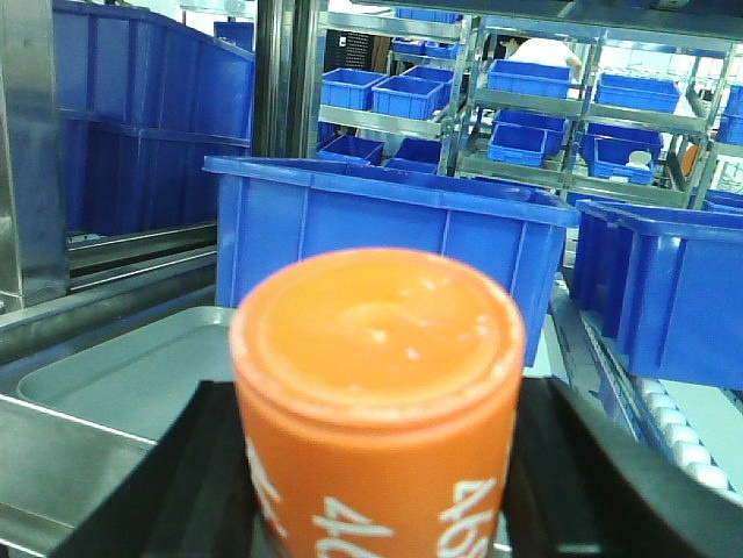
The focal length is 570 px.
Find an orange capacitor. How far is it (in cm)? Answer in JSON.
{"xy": [377, 350], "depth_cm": 8.1}
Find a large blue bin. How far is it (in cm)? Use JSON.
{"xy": [383, 222], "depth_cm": 54.9}
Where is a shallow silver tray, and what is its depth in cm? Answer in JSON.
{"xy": [129, 372], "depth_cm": 44.8}
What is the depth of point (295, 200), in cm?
56.3
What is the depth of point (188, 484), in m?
0.082
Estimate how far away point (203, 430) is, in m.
0.094
